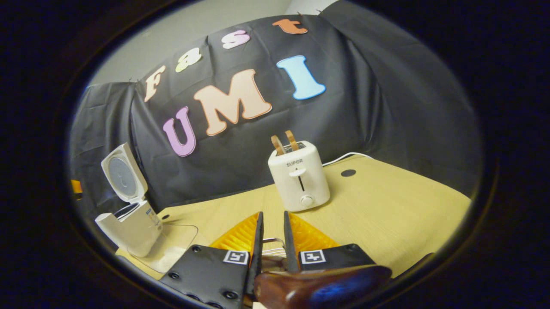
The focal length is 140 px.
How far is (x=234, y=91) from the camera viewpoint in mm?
607

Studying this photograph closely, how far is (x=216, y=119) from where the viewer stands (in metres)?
0.636

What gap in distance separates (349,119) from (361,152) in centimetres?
18.9

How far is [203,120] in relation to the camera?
64.1 cm

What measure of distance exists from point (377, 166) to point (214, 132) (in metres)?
0.743

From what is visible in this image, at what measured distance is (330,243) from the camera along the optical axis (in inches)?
2.95

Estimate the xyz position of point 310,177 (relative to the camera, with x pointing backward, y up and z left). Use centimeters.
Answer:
(-29.9, -4.8, -8.3)

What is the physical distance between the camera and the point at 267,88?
0.596 m

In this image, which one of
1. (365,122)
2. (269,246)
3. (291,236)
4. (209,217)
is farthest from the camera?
(365,122)

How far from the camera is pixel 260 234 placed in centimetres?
9.8

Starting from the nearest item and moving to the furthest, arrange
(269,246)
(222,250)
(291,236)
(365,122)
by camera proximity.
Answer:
1. (222,250)
2. (291,236)
3. (269,246)
4. (365,122)

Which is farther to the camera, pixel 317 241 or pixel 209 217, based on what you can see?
pixel 209 217

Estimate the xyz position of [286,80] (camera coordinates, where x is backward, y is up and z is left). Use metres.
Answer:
(-0.580, 0.442, -0.065)

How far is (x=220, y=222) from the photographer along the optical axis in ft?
1.263

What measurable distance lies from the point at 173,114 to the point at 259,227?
2.917 ft

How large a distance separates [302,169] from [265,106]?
0.451 m

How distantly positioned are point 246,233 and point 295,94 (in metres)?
0.646

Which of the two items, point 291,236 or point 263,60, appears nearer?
point 291,236

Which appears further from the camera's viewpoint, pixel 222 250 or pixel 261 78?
pixel 261 78

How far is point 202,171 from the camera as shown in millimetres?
689

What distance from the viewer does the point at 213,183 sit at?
0.699 metres

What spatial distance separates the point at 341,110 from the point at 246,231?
0.641 metres

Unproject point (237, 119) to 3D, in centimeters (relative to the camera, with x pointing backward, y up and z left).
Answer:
(-63.0, 21.5, 17.5)
